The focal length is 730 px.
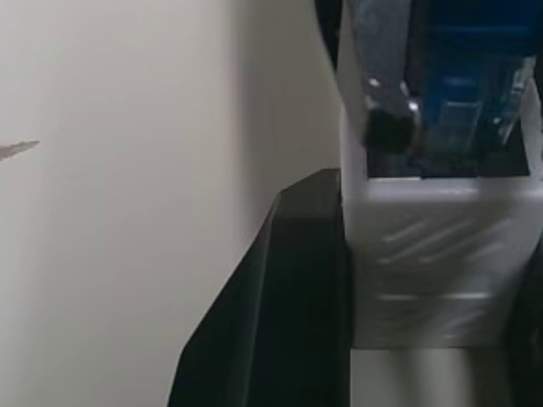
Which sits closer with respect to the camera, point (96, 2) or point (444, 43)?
point (444, 43)

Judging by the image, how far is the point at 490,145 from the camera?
6.8cm

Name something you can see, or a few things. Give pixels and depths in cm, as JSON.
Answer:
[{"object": "tiny white plastic coupler", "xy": [446, 253], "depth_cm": 7.3}]

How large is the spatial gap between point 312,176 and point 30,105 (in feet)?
0.168

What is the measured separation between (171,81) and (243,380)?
0.212 ft

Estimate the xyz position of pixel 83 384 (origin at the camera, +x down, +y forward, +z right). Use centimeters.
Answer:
(2.1, 9.2, -2.2)

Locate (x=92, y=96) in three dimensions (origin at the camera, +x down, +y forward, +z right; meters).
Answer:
(-0.017, 0.116, -0.028)

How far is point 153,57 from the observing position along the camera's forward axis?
12.0cm

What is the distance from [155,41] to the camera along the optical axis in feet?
0.402

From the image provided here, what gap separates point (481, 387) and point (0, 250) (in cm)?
6.4

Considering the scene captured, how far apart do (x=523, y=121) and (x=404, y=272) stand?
20 mm

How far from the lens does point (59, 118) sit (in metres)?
0.113

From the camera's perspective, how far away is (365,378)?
0.293 feet

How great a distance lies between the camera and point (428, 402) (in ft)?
0.287

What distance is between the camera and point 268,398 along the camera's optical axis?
0.206 ft

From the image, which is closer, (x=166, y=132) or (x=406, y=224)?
(x=406, y=224)

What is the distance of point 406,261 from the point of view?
0.246 feet

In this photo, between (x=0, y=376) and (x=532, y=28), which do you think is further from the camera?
(x=0, y=376)
